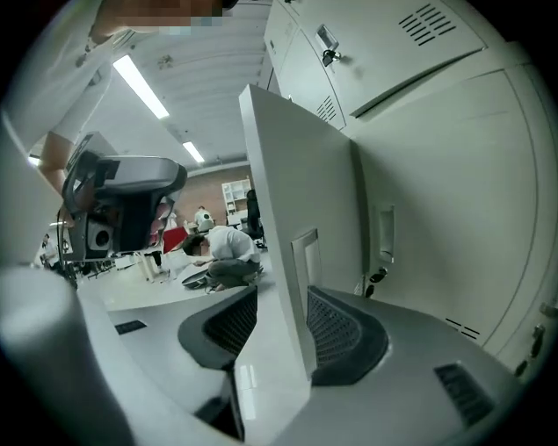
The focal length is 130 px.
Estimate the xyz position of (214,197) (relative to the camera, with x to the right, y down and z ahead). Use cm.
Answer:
(-234.2, -94.6, 451.8)

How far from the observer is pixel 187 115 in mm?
1829

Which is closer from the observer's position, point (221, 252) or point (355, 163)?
point (355, 163)

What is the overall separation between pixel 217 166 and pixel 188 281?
4.187 metres

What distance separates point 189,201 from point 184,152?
1.856 metres

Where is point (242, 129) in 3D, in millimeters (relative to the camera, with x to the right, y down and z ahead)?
(-935, -2427, 2955)

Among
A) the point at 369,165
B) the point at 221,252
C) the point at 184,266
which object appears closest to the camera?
the point at 369,165

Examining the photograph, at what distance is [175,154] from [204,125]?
1417mm

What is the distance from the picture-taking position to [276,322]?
90.9cm

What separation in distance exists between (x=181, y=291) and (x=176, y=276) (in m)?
0.557

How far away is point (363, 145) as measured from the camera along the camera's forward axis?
208 millimetres

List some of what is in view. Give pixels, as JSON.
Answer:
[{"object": "open locker door", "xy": [292, 192]}]

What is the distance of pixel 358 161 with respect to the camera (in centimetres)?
22.3

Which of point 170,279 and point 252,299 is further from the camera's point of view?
point 170,279

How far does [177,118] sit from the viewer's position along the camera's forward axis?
179.3cm

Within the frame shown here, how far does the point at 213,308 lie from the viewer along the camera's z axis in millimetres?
63

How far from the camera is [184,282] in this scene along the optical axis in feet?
4.891

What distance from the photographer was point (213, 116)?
2155 millimetres
